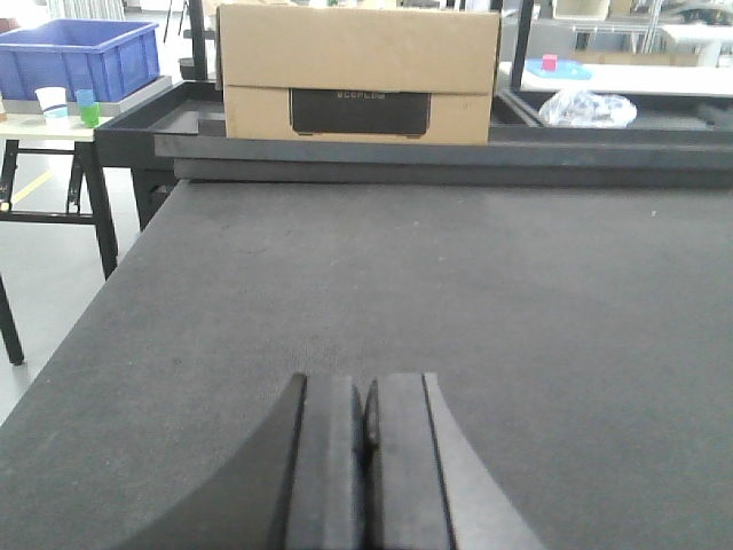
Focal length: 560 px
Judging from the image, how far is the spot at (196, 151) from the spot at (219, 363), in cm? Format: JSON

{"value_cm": 52.6}

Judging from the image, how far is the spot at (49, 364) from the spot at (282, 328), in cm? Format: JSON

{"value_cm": 23.1}

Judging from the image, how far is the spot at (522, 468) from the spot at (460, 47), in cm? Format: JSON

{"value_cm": 71.1}

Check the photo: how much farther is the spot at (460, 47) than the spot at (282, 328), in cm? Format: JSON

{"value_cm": 32.7}

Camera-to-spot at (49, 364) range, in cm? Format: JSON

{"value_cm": 57.0}

